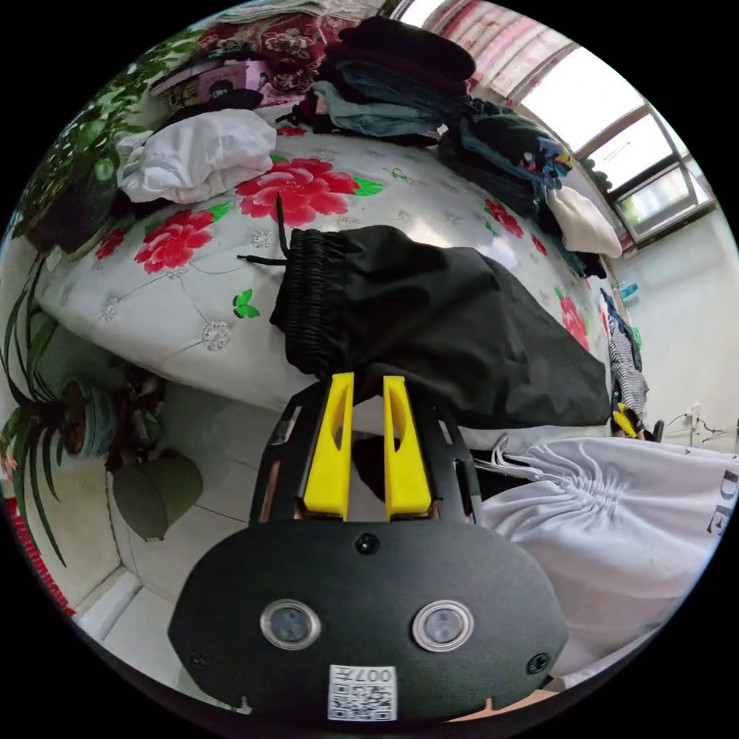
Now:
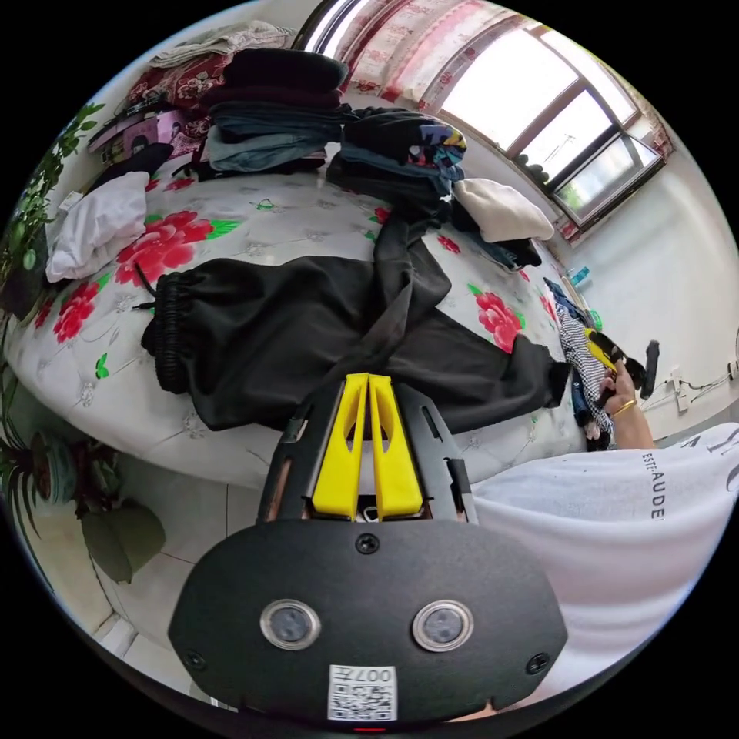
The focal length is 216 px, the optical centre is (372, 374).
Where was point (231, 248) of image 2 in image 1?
[386, 210]
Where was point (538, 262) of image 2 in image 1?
[603, 276]
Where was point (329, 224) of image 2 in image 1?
[458, 209]
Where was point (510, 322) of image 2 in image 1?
[580, 327]
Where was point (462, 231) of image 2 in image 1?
[546, 233]
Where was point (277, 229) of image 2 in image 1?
[420, 203]
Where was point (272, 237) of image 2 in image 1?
[419, 210]
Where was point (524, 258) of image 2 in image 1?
[591, 269]
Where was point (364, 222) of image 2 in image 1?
[482, 212]
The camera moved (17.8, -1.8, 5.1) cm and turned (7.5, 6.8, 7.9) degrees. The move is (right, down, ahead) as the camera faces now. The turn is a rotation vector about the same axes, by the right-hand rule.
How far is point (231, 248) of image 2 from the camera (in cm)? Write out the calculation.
Match in image 1: (386, 210)
Lens distortion: too large to triangulate
Depth by eye ≈ 27.0 cm
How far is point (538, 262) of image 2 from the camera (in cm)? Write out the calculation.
Match in image 1: (603, 276)
Lens distortion: too large to triangulate
Depth by eye ≈ 59.4 cm
